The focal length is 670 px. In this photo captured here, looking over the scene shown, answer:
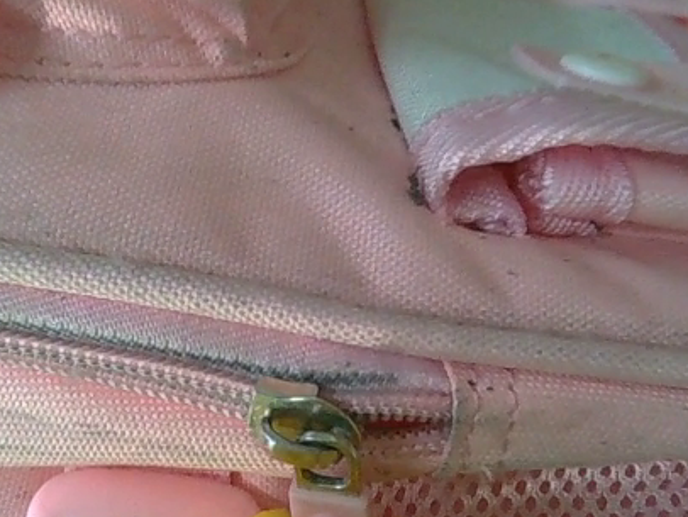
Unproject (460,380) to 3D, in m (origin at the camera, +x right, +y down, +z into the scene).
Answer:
(0.014, 0.015, 0.083)

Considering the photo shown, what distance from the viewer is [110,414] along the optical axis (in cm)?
8.3

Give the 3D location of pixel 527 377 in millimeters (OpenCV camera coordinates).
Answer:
(23, 15, 85)

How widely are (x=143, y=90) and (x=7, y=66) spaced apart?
1.8 centimetres

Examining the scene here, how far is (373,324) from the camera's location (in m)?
0.081

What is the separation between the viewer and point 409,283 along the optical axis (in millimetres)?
85

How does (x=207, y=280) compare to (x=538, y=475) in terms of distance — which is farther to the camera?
(x=538, y=475)

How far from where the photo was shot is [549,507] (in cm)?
10.1

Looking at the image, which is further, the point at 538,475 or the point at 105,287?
the point at 538,475

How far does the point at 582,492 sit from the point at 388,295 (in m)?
0.047

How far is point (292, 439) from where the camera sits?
7.7 centimetres

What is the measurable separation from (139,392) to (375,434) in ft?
0.099

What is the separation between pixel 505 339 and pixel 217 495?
45 mm

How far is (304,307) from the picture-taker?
0.080 m

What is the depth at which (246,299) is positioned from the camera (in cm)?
7.9

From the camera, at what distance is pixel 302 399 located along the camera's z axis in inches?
3.00

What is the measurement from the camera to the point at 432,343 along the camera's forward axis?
81 mm

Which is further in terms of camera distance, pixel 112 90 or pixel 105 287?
pixel 112 90

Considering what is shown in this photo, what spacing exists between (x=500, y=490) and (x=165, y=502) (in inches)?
1.97

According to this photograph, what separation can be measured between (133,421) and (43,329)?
0.016 meters

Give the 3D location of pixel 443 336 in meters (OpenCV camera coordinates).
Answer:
(0.012, 0.010, 0.082)
